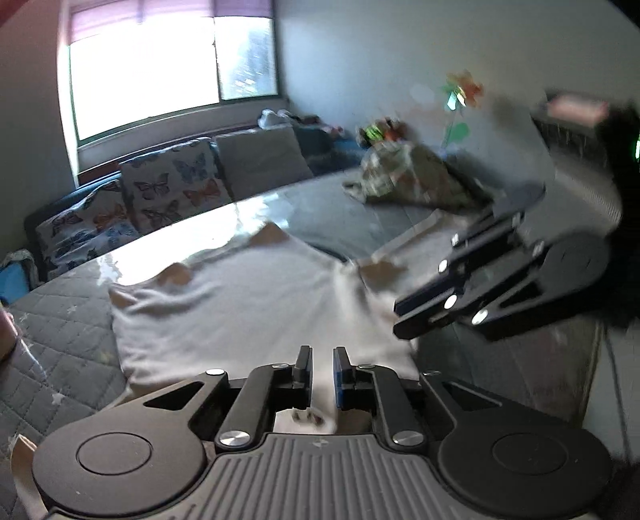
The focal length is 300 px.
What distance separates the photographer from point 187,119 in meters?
2.115

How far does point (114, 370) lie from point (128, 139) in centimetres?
246.6

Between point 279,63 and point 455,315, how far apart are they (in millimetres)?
3263

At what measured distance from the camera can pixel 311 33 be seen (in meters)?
1.976

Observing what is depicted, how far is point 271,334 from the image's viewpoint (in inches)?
10.86

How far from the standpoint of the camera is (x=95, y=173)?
4.907 feet

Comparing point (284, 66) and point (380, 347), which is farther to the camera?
point (284, 66)

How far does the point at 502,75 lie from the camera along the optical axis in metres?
1.081

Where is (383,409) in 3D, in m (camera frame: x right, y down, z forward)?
(0.016, 0.035, 0.072)

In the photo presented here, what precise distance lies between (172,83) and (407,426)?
295.6 cm

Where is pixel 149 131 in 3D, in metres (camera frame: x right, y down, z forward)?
(-1.449, -1.247, 1.946)

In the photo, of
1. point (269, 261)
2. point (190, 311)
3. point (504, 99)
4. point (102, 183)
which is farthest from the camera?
point (102, 183)

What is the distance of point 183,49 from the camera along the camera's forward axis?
1.851m

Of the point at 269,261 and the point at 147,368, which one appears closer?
the point at 147,368

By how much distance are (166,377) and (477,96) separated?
183.9cm

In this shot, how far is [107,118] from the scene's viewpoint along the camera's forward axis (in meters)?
1.736

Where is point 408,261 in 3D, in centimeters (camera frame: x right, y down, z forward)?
(11.0, -2.4, 36.7)

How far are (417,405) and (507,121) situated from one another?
5.703ft

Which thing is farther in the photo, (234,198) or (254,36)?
(254,36)

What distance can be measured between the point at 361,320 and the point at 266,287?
4.94 inches

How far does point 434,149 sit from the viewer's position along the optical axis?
1688 millimetres

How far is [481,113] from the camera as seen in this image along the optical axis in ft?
4.267

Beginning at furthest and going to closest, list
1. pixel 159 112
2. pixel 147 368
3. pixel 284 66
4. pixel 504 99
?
pixel 284 66, pixel 159 112, pixel 504 99, pixel 147 368
